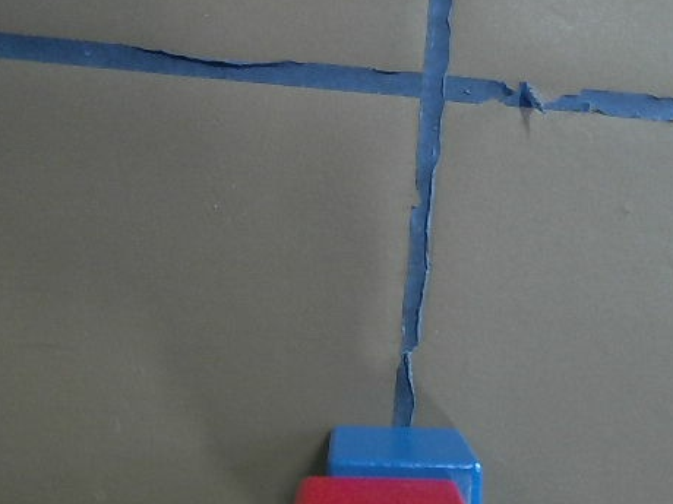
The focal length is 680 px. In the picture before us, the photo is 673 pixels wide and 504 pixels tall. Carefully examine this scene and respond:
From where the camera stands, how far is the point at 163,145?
265 millimetres

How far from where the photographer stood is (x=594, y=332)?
0.262m

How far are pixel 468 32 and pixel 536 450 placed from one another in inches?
6.52

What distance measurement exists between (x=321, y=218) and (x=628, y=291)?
4.88 inches

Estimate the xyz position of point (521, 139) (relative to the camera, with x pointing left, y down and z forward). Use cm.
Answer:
(-7.2, -4.4, 26.4)

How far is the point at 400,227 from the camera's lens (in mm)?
264

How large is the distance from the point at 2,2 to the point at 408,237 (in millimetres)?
180

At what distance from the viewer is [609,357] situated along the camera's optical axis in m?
0.262

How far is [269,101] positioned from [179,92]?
35mm

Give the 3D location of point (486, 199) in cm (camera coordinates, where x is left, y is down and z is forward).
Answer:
(-5.9, -2.1, 26.4)

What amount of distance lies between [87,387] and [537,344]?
6.88 inches

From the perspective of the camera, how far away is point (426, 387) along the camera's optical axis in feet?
0.862

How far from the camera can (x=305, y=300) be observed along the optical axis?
0.264 m

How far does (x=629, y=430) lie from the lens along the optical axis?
262 millimetres

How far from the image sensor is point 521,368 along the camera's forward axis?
0.262m

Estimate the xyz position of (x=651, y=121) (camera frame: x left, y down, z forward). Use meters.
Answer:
(-0.124, -0.051, 0.263)

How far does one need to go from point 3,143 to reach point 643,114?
247 mm

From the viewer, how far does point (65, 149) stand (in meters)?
0.266
